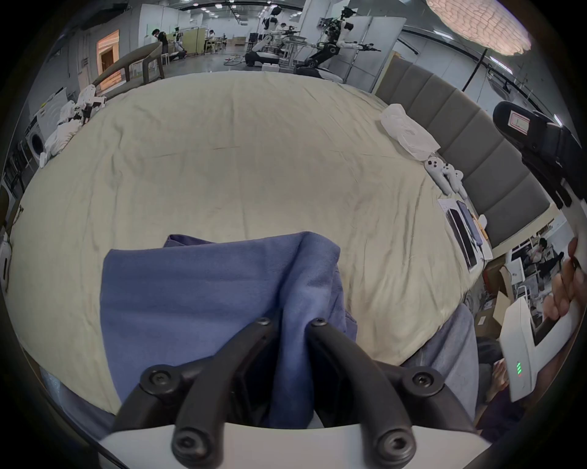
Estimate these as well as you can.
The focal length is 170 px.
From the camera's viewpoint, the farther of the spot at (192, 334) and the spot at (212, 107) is the spot at (212, 107).
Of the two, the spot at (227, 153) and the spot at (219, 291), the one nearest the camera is the spot at (219, 291).
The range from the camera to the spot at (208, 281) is 122 millimeters.
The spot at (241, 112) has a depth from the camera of 322 millimeters.
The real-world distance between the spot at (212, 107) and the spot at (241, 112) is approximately 87 millimeters.
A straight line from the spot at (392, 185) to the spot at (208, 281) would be 359 millimeters long.
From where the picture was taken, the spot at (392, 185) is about 312 millimeters away.
